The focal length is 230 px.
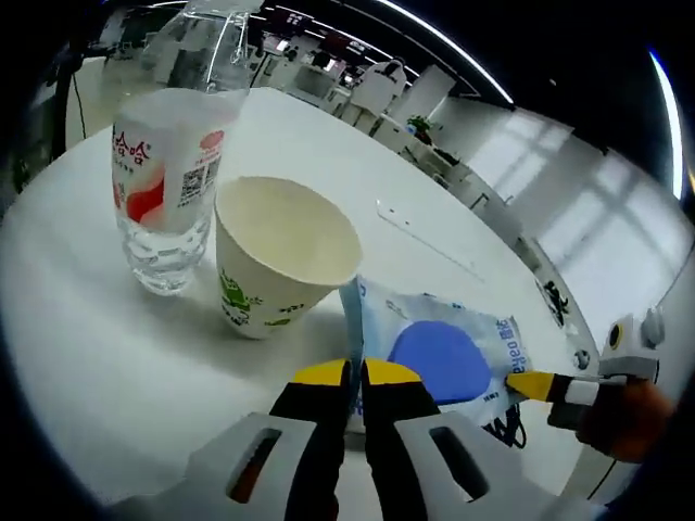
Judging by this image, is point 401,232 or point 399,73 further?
point 399,73

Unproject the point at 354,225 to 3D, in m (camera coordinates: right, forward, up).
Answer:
(-0.002, 0.290, 0.045)

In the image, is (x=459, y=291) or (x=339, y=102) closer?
(x=459, y=291)

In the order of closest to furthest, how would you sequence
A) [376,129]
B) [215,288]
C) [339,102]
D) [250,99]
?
[215,288] < [250,99] < [339,102] < [376,129]

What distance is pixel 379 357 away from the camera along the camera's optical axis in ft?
0.454

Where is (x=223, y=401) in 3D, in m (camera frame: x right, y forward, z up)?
(-0.074, 0.095, -0.078)

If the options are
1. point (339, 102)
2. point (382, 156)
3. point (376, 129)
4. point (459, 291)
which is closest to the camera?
point (459, 291)

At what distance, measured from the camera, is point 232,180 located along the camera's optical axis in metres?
0.094

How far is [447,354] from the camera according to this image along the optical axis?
157 mm

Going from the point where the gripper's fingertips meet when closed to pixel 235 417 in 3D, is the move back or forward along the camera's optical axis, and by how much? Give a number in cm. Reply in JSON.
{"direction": "back", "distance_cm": 3.2}

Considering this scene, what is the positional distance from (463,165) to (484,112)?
250.1 centimetres

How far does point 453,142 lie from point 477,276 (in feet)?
16.241

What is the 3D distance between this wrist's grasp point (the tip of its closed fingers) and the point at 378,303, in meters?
0.046

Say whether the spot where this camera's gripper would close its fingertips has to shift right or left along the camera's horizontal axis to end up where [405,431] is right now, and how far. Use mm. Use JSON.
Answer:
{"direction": "right", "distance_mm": 17}

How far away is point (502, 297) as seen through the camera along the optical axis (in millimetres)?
466

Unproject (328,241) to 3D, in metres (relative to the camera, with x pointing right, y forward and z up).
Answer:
(-0.015, 0.122, 0.010)

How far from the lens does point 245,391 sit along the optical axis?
107 millimetres

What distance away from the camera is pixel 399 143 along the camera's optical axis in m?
2.725

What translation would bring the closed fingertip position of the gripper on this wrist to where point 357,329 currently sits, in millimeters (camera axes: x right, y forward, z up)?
(4, 9, 10)

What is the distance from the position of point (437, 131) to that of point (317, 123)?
5.619 meters

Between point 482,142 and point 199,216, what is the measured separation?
4775 mm

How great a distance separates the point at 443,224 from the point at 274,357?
19.66 inches

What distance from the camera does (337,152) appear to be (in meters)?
0.449

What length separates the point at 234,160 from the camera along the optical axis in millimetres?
240

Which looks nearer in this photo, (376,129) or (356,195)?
(356,195)

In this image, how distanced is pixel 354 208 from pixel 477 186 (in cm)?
349.2

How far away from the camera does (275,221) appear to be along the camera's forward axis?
0.394 feet
